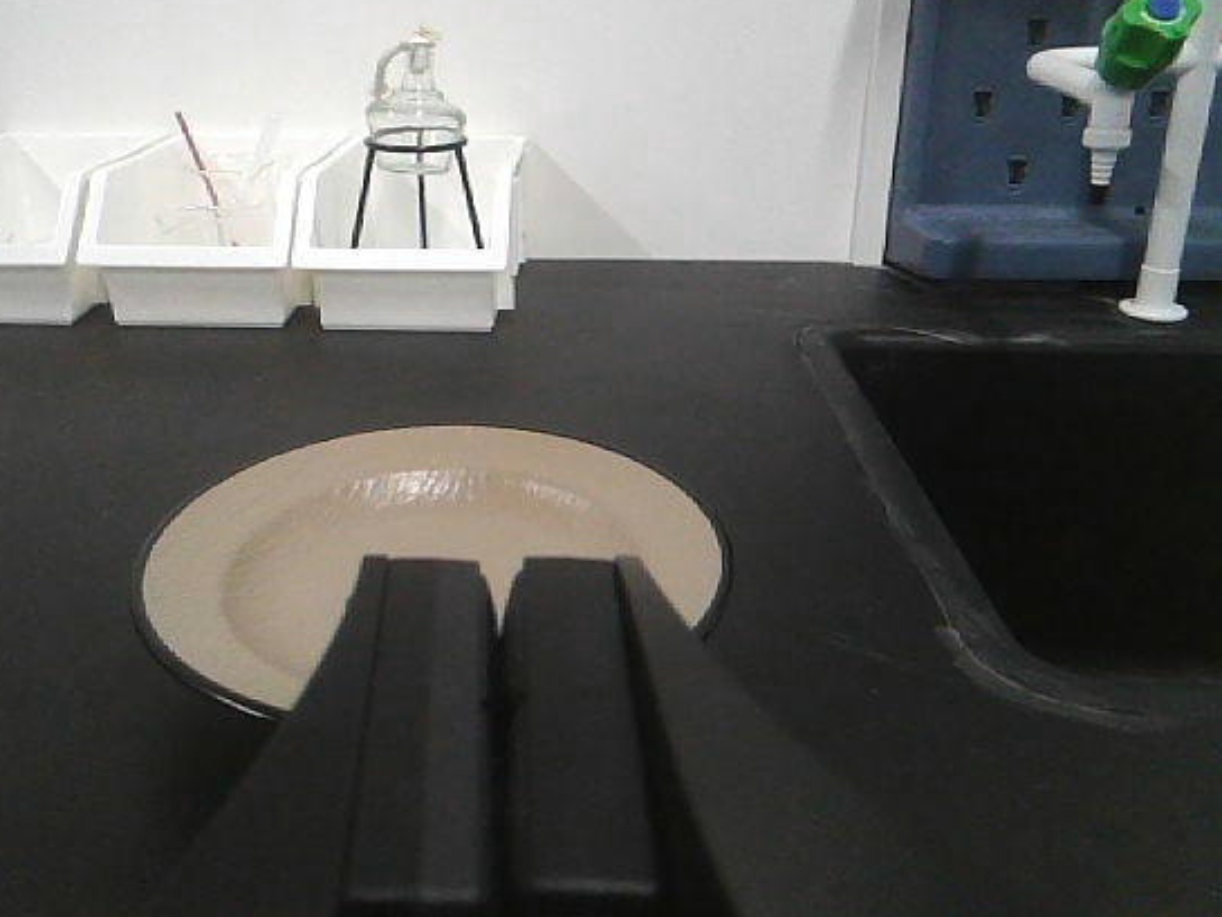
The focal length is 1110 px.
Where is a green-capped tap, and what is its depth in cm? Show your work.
Position in the image: (1144, 34)
Edge pixels: (1114, 18), (1179, 53)
Size in pixels = √((1179 - 1114)² + (53 - 18)²) = 74 px
Real size ≈ 3.8 cm
Depth = focal length × real size / size in pixels = 1110 × 3.8 / 74 = 57.0 cm
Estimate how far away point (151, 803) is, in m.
0.36
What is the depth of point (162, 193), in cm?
88.4
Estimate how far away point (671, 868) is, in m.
0.08
